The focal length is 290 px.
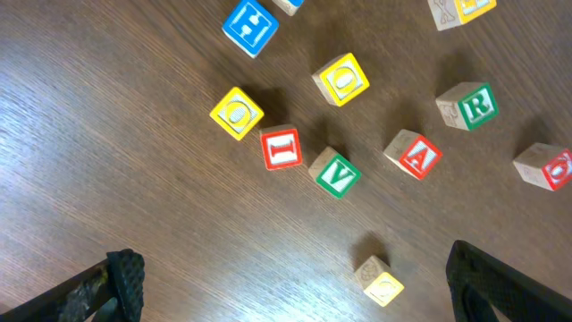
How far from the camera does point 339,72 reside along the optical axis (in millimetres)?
222

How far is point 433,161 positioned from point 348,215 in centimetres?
9.4

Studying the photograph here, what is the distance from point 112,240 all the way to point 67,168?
76 mm

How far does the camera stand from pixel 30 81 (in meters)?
0.228

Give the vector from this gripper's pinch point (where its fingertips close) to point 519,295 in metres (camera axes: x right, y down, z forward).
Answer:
(0.051, -0.005, -0.033)

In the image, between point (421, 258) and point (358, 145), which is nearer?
point (358, 145)

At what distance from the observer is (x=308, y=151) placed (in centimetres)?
26.8

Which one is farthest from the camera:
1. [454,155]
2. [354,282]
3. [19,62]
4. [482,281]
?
[354,282]

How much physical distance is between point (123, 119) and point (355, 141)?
0.668 ft

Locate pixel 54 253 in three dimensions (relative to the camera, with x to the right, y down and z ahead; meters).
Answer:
(-0.217, 0.086, 0.267)

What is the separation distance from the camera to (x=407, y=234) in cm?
30.3

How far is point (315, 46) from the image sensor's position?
0.802 ft

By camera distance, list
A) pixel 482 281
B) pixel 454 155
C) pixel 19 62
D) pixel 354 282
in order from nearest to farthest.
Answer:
1. pixel 482 281
2. pixel 19 62
3. pixel 454 155
4. pixel 354 282

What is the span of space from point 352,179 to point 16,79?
281 mm

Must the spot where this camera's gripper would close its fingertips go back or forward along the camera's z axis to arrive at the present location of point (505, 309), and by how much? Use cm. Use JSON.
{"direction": "back", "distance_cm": 3.1}

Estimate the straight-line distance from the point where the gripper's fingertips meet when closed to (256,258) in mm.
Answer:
208

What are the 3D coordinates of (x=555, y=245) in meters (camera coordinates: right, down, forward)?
(0.307, 0.096, 0.329)

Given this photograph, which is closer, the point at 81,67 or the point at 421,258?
the point at 81,67

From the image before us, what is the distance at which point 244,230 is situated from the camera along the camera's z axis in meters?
0.282

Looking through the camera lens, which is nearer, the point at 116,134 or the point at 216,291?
the point at 116,134

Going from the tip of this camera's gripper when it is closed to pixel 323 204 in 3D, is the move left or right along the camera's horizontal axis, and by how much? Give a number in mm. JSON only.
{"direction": "right", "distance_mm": 37}

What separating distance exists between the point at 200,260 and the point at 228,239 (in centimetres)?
3.6

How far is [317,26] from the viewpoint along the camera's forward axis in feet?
0.790

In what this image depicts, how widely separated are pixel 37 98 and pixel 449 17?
0.338 m

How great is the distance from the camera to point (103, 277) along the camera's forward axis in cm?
7.6

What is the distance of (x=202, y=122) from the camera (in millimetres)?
251

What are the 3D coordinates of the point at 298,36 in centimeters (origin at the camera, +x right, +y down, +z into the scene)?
(1.0, -10.4, 24.1)
